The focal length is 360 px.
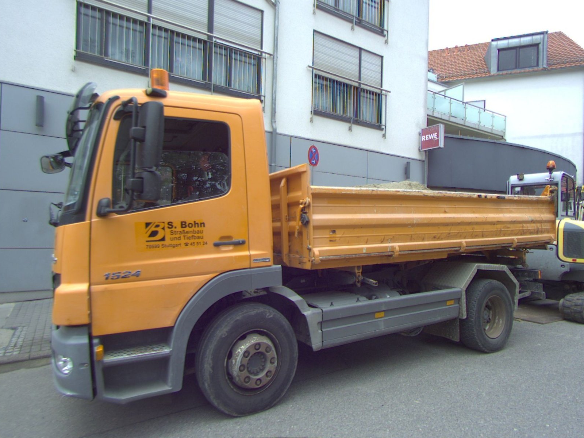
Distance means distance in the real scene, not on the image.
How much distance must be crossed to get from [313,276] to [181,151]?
2335mm

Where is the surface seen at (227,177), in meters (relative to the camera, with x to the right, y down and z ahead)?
(-0.51, -0.32, 2.84)

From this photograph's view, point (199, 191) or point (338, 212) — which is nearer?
point (338, 212)

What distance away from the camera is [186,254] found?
2.65 meters

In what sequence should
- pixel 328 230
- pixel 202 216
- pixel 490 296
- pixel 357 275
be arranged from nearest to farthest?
1. pixel 202 216
2. pixel 328 230
3. pixel 357 275
4. pixel 490 296

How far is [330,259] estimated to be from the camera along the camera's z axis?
3322mm

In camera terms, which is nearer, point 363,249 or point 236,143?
point 236,143

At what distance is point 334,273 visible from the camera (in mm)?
3634

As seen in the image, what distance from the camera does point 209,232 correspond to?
274 cm

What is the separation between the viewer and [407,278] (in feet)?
15.6

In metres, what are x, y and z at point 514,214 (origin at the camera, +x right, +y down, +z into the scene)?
(2.91, -0.06, 4.77)

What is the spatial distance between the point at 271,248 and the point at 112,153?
1.68 metres

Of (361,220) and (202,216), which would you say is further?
(361,220)

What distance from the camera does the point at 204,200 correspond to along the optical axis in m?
3.30

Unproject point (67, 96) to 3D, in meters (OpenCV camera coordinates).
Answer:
(-1.56, -0.82, 2.47)

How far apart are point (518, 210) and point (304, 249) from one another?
11.1ft

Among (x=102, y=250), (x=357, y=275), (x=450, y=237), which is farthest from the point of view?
(x=450, y=237)

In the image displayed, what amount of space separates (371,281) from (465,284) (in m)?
1.22

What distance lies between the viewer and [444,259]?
15.5 ft

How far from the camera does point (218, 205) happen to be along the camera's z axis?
2.80 m

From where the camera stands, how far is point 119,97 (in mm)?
2532

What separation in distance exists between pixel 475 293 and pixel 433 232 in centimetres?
111

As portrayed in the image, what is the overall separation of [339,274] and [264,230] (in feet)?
3.26
